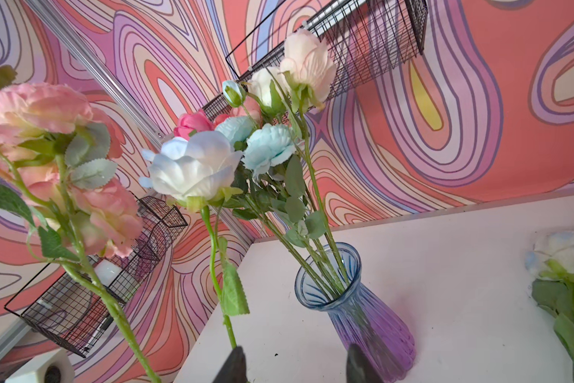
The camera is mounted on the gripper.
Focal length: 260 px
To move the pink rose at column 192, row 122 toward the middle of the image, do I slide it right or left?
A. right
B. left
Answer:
A
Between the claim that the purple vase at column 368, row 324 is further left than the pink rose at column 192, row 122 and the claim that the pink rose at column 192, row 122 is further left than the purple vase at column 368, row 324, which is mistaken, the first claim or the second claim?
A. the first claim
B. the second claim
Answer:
A
